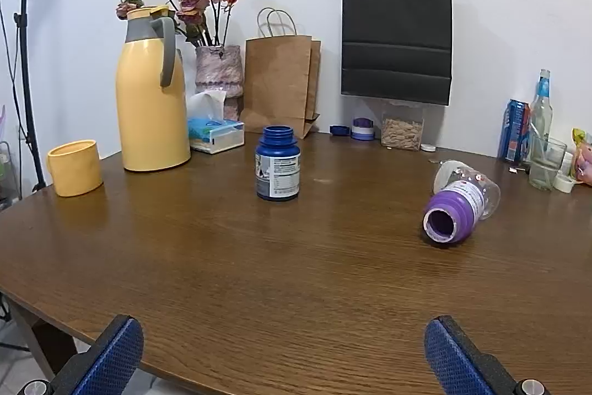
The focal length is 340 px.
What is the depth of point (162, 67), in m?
0.530
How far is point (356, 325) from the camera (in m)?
0.268
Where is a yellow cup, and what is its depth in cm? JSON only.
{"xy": [73, 165], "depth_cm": 48.4}
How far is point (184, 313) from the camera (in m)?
0.277
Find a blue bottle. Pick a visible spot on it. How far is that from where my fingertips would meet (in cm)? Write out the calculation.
Where the fingertips would meet: pixel (288, 310), depth ≈ 12.9 cm
Blue bottle: pixel (278, 167), depth ≈ 46.1 cm
Ahead = object depth - fingertip depth = 46.1 - 12.9 = 33.2 cm
Right of the fingertips ≈ -1.0 cm
Down from the fingertips ≈ -10.4 cm
Total distance = √(ahead² + right² + down²) = √(33.2² + (-1.0)² + (-10.4)²) = 34.8 cm
